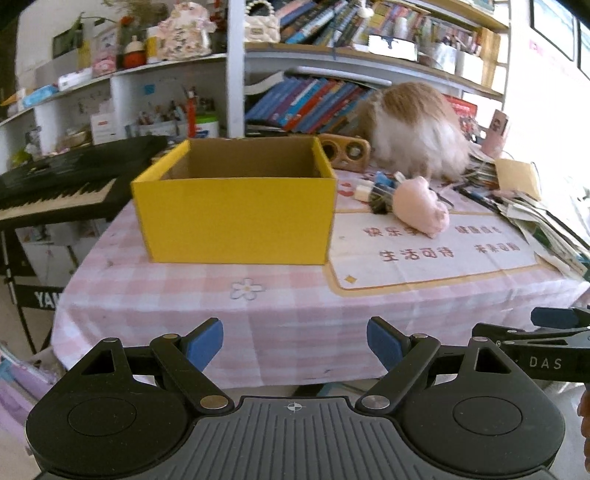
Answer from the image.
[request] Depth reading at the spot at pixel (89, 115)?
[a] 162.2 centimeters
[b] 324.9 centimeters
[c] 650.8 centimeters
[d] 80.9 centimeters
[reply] [d]
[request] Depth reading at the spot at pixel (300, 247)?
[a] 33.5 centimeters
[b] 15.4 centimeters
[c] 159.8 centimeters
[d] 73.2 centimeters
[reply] [a]
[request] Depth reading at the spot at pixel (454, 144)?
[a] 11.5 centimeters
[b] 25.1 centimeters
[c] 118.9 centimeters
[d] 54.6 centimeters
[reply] [d]
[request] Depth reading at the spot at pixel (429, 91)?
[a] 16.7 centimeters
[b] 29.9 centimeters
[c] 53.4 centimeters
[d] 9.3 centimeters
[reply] [c]
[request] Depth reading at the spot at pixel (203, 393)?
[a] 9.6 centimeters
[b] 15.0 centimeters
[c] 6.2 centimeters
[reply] [c]
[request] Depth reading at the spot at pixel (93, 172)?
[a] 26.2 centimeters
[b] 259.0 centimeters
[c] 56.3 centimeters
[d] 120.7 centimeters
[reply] [c]
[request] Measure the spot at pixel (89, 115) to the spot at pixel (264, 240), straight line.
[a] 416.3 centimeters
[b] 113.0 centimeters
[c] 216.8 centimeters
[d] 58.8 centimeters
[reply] [b]
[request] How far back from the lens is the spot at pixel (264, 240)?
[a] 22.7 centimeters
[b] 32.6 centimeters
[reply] [b]
